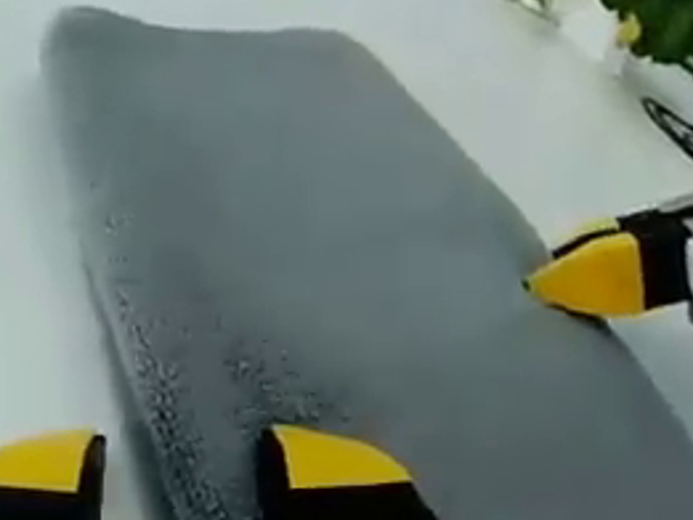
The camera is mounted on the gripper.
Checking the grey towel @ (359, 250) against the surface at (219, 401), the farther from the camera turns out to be the grey towel @ (359, 250).
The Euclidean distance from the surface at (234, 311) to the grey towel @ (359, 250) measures 5 cm.
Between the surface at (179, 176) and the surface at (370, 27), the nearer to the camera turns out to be the surface at (179, 176).
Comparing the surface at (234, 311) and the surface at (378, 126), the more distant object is the surface at (378, 126).
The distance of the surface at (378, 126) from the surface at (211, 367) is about 15 cm.
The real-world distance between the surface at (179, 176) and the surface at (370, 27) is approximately 29 cm.
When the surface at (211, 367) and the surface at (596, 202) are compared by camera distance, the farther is the surface at (596, 202).
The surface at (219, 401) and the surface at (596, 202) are 30 cm apart.
